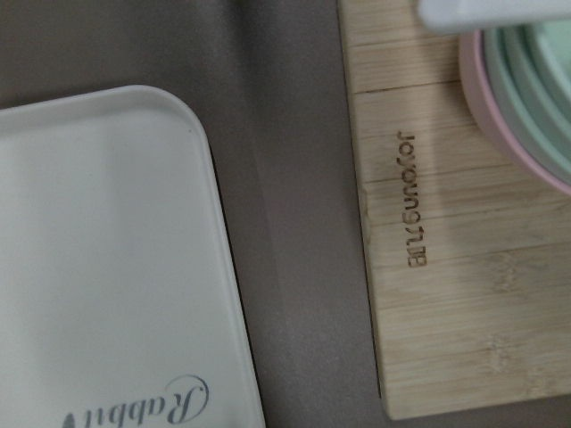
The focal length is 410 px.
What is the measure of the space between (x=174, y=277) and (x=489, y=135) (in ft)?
0.566

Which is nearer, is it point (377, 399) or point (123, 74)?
point (123, 74)

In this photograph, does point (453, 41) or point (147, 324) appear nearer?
point (453, 41)

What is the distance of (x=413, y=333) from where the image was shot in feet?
0.725

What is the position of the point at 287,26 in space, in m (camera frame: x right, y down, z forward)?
(0.001, -0.098, 0.218)

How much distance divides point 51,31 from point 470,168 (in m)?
0.229

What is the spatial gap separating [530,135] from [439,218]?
0.082 meters

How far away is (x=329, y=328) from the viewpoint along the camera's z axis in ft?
0.775

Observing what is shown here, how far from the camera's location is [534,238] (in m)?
0.217

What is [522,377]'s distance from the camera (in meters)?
0.226

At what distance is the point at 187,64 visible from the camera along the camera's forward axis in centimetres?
21.8

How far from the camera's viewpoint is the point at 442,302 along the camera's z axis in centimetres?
21.9

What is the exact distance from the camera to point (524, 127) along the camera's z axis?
0.456 ft

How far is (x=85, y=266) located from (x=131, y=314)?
37 mm

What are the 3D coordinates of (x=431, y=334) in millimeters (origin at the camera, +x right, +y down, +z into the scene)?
(78, 66, 221)

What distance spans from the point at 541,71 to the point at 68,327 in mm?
250

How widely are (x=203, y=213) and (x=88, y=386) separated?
12.0cm

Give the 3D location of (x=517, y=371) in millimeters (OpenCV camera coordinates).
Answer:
(126, 87, 225)

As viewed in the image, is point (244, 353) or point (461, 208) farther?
point (244, 353)

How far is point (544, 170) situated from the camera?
15.1 cm

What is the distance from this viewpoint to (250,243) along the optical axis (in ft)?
0.753
